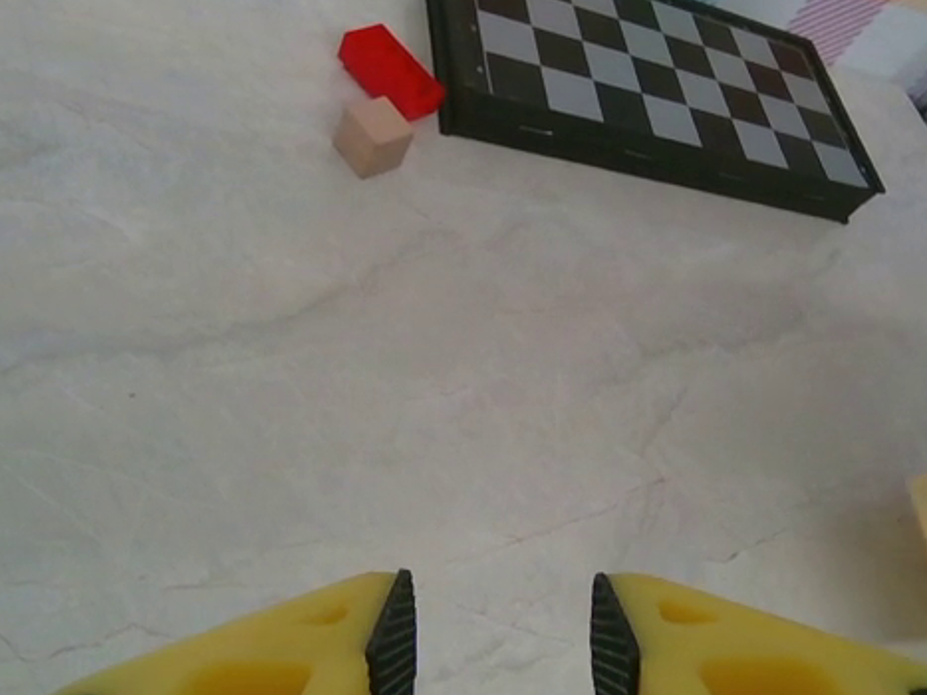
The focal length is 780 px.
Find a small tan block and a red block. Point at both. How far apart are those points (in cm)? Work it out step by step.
Small tan block: pixel (374, 136), depth ≈ 42.9 cm
Red block: pixel (378, 62), depth ≈ 47.4 cm
Offset across the image ≈ 5.6 cm
Depth offset = 47.4 - 42.9 = 4.5 cm
Total distance = √(offset across the image² + depth offset²) = √(5.6² + 4.5²) = 7.2 cm
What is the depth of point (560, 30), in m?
0.541
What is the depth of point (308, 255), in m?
0.407
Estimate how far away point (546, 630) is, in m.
0.349
